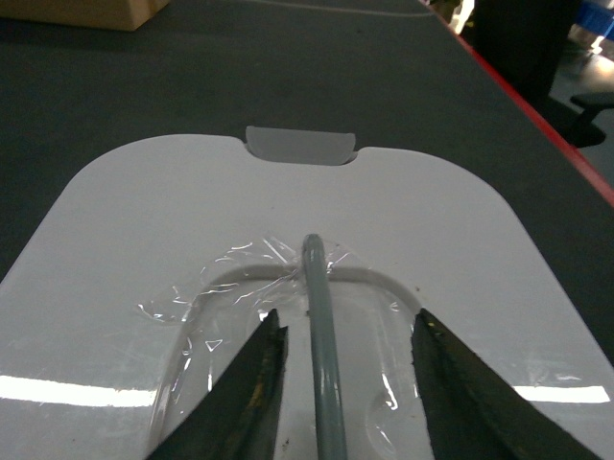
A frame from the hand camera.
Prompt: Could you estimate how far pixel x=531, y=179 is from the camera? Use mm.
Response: Roughly 571 mm from the viewpoint.

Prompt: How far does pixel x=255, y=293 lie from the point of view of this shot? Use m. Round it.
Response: The camera is 0.16 m from pixel x=255, y=293.

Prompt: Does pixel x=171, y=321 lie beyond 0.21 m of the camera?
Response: No

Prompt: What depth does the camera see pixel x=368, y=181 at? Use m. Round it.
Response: It's about 0.21 m away.

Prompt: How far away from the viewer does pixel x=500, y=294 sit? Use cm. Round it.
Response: Roughly 16 cm from the viewpoint.

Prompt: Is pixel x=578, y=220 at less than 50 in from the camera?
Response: Yes

